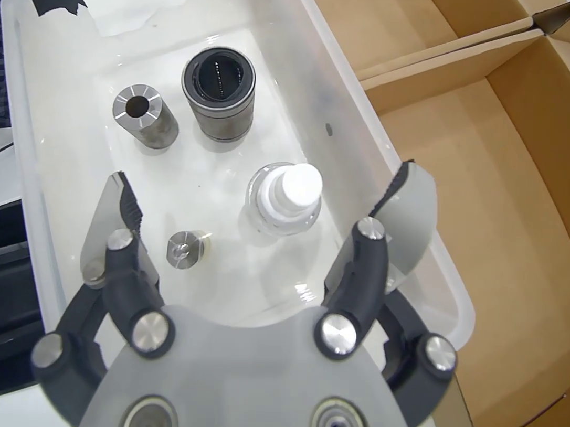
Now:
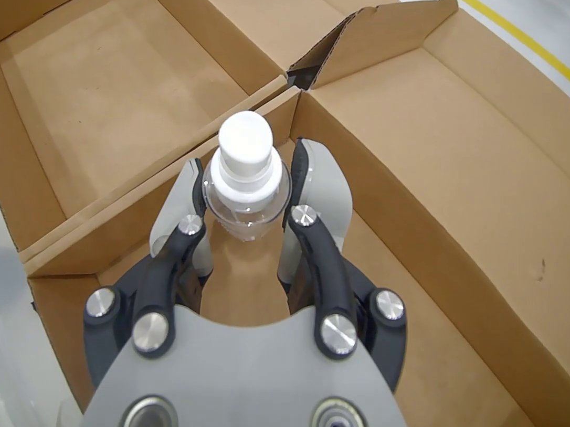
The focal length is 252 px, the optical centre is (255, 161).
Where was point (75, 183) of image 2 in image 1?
hidden
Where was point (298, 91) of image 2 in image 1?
[539, 34]
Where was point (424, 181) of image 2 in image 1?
out of view
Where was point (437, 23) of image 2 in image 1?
out of view
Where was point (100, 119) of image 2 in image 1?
[323, 10]
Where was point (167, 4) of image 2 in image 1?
out of view
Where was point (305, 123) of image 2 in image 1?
[521, 64]
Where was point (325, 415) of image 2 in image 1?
on the gripper
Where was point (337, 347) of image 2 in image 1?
on the gripper
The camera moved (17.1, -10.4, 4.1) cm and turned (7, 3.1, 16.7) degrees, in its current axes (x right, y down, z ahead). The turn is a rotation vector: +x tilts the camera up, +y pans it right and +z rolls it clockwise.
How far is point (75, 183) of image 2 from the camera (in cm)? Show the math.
In image 1: hidden, so can't triangulate
Depth by eye ≈ 22.7 cm
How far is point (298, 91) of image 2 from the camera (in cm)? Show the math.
In image 1: (539, 34)
Lens distortion: too large to triangulate
Depth by eye ≈ 17.8 cm
